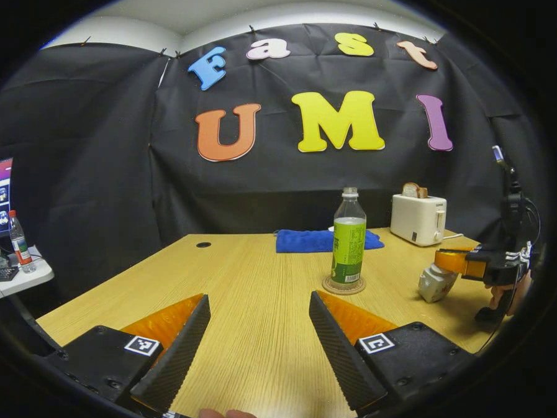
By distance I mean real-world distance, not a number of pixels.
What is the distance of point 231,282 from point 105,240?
0.588 metres

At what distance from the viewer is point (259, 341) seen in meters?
0.203

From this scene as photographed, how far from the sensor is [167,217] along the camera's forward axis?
30.76 inches

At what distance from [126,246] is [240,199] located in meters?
0.533

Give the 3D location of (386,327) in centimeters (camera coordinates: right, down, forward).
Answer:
(6.7, 7.8, 8.3)

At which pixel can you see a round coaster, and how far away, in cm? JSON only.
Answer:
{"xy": [343, 288], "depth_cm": 32.7}

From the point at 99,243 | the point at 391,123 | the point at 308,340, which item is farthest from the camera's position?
the point at 391,123

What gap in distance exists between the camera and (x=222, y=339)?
0.204 meters

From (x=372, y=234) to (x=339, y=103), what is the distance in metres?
0.567

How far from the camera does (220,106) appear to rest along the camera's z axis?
740 mm

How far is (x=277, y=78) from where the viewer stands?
68.3 cm

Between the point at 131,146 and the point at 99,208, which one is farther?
the point at 131,146

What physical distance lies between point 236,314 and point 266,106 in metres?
0.803

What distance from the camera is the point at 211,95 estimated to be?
2.443ft

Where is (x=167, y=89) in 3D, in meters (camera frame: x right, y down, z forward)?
(-0.570, -0.744, 0.743)

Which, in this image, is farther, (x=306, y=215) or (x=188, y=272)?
(x=306, y=215)

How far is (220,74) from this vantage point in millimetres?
744

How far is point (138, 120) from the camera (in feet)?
2.171
